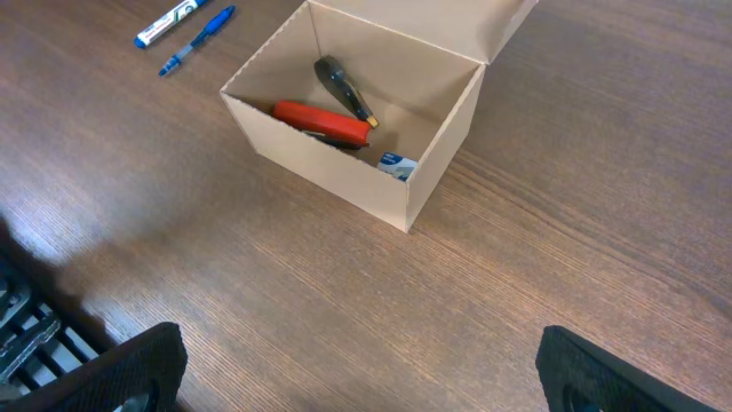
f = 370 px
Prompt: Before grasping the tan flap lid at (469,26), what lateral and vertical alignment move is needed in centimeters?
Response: Needs 10 cm right and 8 cm up to point at the tan flap lid at (469,26).

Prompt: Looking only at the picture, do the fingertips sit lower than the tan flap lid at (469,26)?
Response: Yes.

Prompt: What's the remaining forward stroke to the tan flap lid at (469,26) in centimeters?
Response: Approximately 31 cm.

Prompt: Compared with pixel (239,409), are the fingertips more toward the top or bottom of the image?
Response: The fingertips are nearer the top of the image than pixel (239,409).

